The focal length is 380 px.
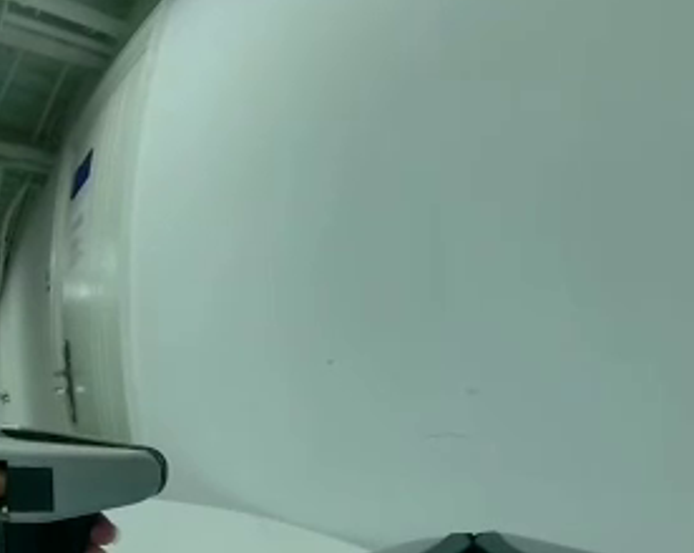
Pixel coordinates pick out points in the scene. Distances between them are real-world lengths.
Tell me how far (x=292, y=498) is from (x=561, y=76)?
622 millimetres

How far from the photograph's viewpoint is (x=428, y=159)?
16.16 inches

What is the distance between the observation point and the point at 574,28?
31.7cm

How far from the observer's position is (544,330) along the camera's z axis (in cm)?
30.5

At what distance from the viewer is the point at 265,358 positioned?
563 mm

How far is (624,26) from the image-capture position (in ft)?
0.930

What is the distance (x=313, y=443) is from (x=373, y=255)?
0.259 metres

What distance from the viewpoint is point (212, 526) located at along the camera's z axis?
21.06 inches

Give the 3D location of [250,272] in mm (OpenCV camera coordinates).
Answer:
(-145, -7, 601)

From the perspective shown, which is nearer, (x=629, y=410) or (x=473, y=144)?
(x=629, y=410)

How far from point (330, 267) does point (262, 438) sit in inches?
11.10

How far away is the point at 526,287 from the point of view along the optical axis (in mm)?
321

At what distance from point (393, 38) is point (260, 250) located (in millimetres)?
336

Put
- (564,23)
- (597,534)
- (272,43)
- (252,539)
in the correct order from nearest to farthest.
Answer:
(597,534) → (564,23) → (252,539) → (272,43)

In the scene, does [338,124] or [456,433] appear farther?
[338,124]

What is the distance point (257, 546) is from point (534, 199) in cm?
55.0

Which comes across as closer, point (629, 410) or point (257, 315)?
point (629, 410)

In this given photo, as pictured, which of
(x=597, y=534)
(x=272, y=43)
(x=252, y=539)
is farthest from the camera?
(x=272, y=43)

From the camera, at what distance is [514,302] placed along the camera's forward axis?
32.8 cm

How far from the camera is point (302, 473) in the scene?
0.497 m

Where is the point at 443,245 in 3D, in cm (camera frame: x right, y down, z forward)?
(9.6, -3.4, 38.6)

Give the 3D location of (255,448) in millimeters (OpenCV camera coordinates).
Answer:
(-154, 258, 572)

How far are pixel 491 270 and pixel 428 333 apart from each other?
93mm
